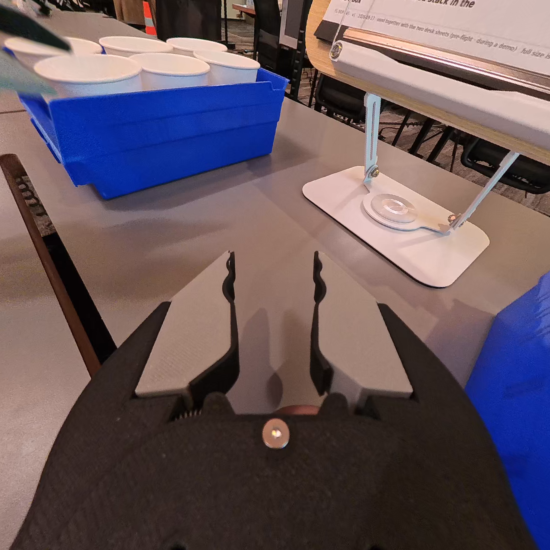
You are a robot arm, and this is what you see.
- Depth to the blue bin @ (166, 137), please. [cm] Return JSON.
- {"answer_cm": 26.8}
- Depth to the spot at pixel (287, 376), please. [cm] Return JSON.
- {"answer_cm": 17.4}
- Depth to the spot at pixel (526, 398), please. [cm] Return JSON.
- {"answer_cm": 11.7}
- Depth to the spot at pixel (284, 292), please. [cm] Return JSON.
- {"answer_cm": 22.2}
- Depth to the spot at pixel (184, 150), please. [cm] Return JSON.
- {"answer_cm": 29.2}
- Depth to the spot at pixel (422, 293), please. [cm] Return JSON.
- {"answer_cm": 24.0}
